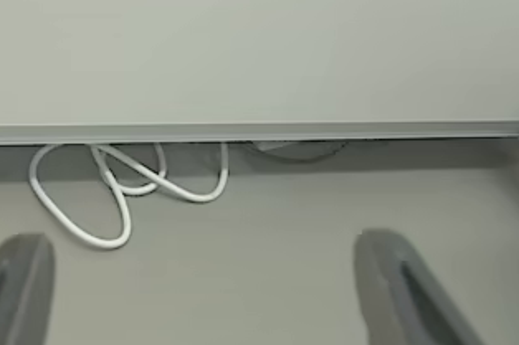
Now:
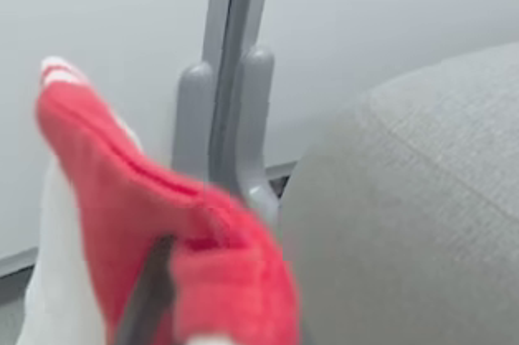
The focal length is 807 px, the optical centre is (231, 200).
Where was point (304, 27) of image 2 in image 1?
out of view
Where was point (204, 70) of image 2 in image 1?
out of view
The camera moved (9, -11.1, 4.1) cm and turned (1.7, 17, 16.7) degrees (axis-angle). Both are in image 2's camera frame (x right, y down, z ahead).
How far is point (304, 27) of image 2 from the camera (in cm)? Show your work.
Same point in image 1: out of view, so can't triangulate
Depth: about 85.6 cm
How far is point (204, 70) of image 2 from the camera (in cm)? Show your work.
Same point in image 1: out of view, so can't triangulate
Depth: about 79.0 cm
